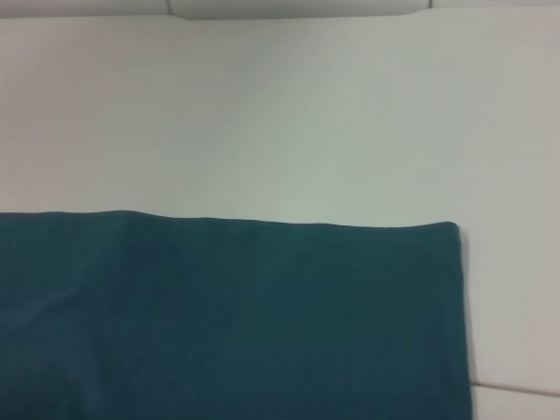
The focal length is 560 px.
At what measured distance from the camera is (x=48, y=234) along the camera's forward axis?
0.481 metres

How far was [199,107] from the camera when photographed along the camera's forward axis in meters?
0.634

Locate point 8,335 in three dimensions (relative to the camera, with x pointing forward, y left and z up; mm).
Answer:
(401, 189, -88)

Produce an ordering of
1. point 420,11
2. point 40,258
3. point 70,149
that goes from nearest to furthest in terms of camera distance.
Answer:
point 40,258
point 70,149
point 420,11

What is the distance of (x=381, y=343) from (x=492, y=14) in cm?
54.8

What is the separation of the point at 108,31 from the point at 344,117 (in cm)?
45.1

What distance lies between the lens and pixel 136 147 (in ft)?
1.911

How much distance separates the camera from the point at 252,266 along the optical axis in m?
0.425

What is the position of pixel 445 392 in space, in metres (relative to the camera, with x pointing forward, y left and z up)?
(0.325, -0.095, -0.104)

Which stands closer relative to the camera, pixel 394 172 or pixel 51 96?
pixel 394 172

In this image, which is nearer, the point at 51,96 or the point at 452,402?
the point at 452,402

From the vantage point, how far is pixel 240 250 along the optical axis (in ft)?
1.441

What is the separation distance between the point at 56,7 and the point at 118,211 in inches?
21.73

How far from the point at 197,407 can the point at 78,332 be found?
0.364 ft

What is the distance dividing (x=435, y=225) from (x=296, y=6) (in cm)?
49.2

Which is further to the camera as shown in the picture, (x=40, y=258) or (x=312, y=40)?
(x=312, y=40)

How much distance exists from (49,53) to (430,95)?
1.762 ft

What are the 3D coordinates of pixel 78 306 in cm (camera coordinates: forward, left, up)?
(41.4, 14.6, -7.0)

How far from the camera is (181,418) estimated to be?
335mm

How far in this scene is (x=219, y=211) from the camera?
0.482 meters

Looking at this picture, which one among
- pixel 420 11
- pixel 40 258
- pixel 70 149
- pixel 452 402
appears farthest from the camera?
pixel 420 11

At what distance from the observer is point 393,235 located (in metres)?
0.431

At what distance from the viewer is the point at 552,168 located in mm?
475
